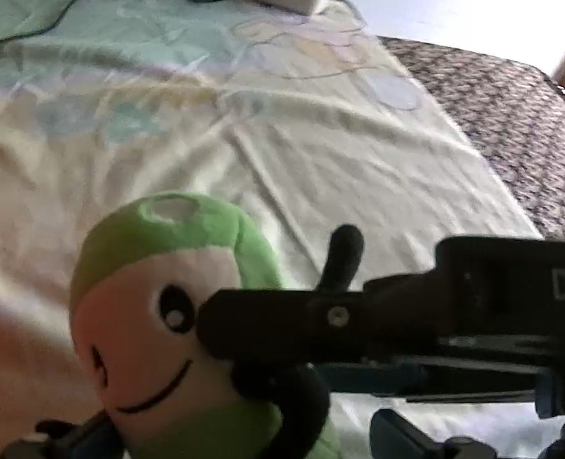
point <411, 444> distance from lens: 10.8 centimeters.
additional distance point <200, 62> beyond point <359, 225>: 7.1 centimeters.
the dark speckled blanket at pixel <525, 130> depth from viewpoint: 75.1 centimeters.
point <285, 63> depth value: 38.7 centimeters.
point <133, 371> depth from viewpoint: 11.7 centimeters.
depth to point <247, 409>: 11.3 centimeters.
